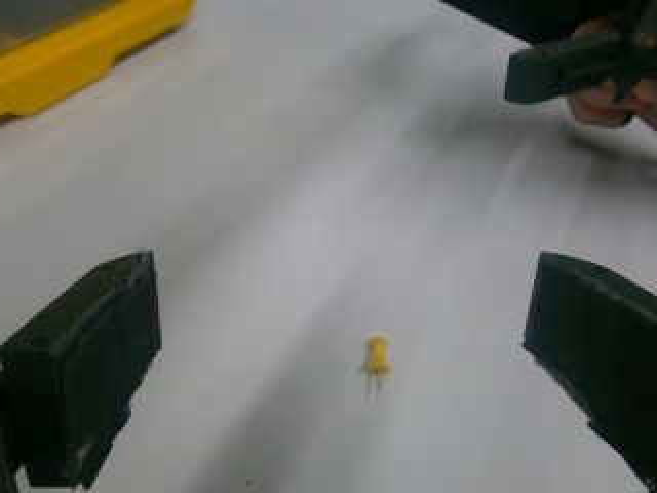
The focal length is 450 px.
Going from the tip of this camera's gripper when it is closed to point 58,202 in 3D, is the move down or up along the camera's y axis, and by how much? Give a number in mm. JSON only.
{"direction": "up", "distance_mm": 26}

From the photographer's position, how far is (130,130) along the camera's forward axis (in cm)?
21.8

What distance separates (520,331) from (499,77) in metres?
0.22

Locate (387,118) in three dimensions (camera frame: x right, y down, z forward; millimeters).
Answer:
(35, -79, 277)

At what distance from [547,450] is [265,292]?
0.418ft

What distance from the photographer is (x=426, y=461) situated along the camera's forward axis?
16.3cm

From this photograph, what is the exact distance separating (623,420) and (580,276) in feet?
0.08

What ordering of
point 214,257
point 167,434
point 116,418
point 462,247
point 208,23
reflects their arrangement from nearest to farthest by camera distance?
point 116,418
point 167,434
point 214,257
point 462,247
point 208,23

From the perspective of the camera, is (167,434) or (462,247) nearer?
(167,434)

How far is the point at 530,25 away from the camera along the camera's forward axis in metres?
0.38

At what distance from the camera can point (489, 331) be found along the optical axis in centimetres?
20.4

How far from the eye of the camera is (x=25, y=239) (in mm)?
171

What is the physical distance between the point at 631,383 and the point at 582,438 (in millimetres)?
136

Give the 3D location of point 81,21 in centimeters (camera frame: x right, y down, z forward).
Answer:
(-12.5, -11.3, 21.7)

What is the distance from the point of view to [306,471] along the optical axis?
15.0 cm

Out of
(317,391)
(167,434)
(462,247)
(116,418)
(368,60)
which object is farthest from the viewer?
(368,60)

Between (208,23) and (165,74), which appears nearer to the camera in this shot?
(165,74)

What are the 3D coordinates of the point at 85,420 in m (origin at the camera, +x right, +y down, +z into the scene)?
(-0.037, 0.026, 0.065)

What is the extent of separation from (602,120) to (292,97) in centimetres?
18.4

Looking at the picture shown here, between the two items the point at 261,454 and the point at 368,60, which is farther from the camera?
the point at 368,60

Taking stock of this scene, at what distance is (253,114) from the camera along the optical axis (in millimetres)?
248

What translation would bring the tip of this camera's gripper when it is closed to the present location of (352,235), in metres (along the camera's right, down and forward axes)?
(0.008, -0.013, 0.102)

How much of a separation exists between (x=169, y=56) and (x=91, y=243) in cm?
13.8

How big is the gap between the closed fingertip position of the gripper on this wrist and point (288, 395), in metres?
0.07

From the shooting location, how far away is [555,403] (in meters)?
0.19

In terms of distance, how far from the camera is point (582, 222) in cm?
26.6

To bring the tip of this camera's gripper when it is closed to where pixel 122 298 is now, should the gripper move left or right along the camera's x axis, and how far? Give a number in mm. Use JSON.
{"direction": "left", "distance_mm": 40}
